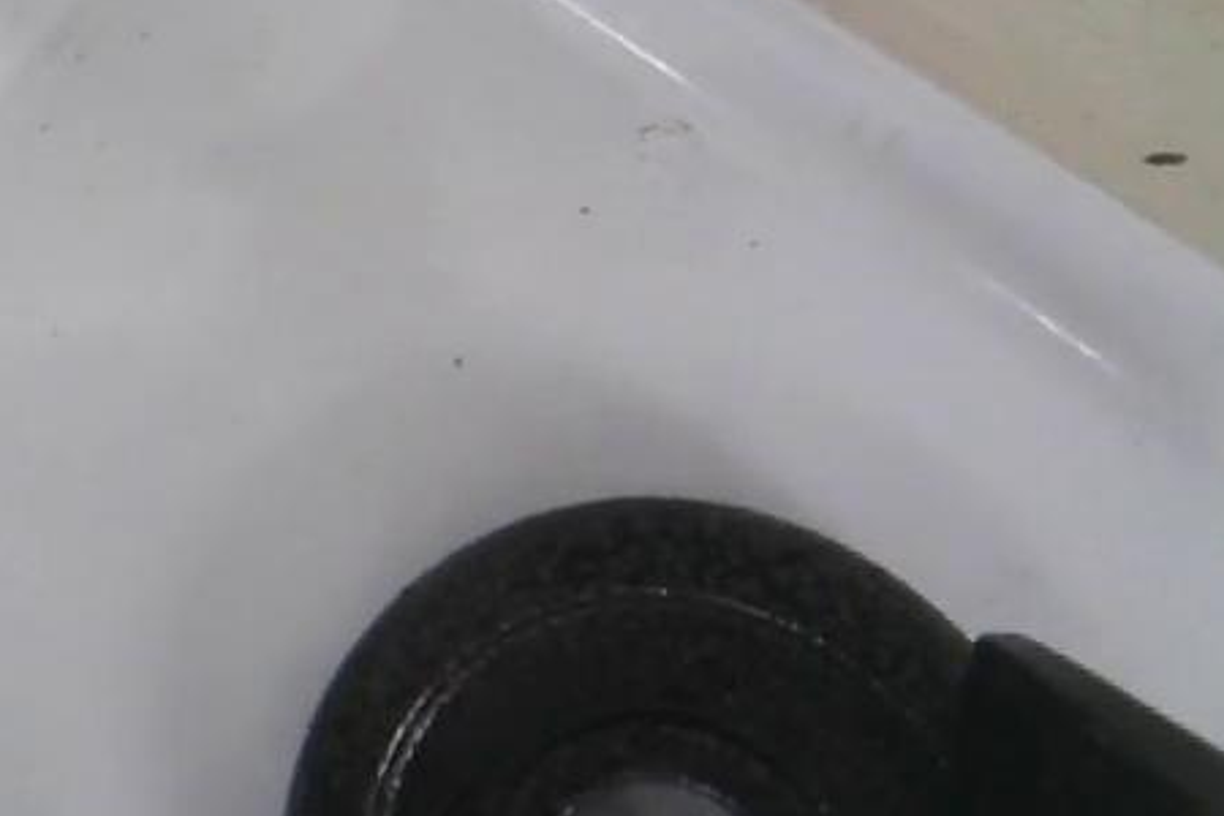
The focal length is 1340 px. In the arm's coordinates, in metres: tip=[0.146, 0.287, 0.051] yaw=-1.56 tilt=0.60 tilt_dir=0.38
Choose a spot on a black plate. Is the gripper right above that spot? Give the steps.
Black plate: at (455, 776)
Going straight down, the gripper lands at: (511, 738)
Gap right in the picture ≈ -0.007 m
Gap up in the picture ≈ -0.004 m
Picture right, in the arm's axes = (cos(yaw), sin(yaw)) = (cos(-1.56), sin(-1.56)) = (0.011, -1.000)
Picture up, in the arm's axes = (-sin(yaw), cos(yaw)) = (1.000, 0.011)
Move = gap right × picture right + gap up × picture up = -0.007 × (0.011, -1.000) + (-0.004) × (1.000, 0.011) = (-0.004, 0.007) m
Goal = tip + move = (0.146, 0.287) + (-0.004, 0.007) = (0.142, 0.294) m
Distance to move = √((-0.004)² + 0.007²) = 0.008 m
Lined up (within 0.02 m)? 0.008 < 0.02, so yes
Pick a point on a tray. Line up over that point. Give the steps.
Tray: at (102, 205)
Going straight down, the gripper lands at: (511, 738)
Gap right in the picture ≈ -0.064 m
Gap up in the picture ≈ 0.076 m
Picture right, in the arm's axes = (cos(yaw), sin(yaw)) = (cos(-1.56), sin(-1.56)) = (0.011, -1.000)
Picture up, in the arm's axes = (-sin(yaw), cos(yaw)) = (1.000, 0.011)
Move = gap right × picture right + gap up × picture up = -0.064 × (0.011, -1.000) + 0.076 × (1.000, 0.011) = (0.075, 0.065) m
Goal = tip + move = (0.146, 0.287) + (0.075, 0.065) = (0.221, 0.352) m
Distance to move = √(0.075² + 0.065²) = 0.099 m
Lined up already (within 0.02 m)? 0.099 ≥ 0.02, so no
